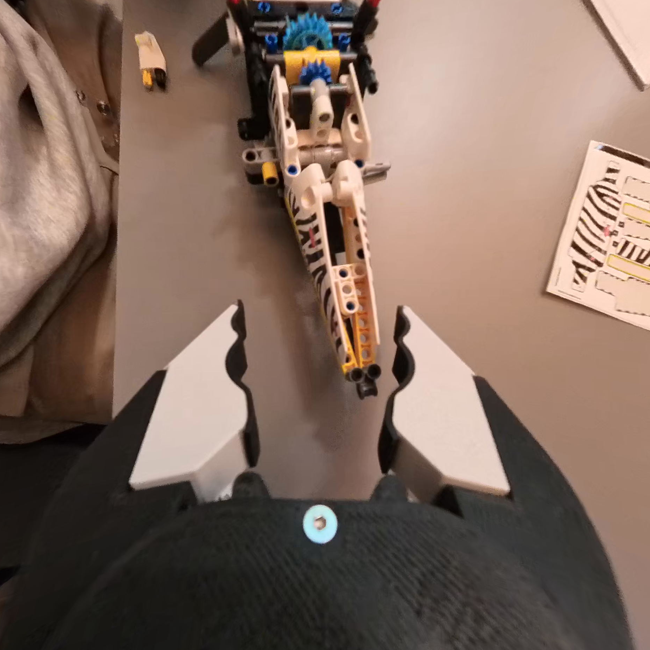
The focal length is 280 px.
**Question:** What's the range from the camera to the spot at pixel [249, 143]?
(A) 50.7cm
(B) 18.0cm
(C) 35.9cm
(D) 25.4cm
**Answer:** B

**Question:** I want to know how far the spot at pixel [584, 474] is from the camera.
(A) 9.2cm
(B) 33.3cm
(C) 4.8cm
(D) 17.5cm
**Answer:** D

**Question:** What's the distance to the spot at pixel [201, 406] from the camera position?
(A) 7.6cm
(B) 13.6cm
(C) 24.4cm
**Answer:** A

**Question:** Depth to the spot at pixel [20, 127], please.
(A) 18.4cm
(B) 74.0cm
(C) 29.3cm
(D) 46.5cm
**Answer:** A

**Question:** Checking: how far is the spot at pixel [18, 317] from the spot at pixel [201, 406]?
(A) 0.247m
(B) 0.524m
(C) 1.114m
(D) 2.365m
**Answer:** A

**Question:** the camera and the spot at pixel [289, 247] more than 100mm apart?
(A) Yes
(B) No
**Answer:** A

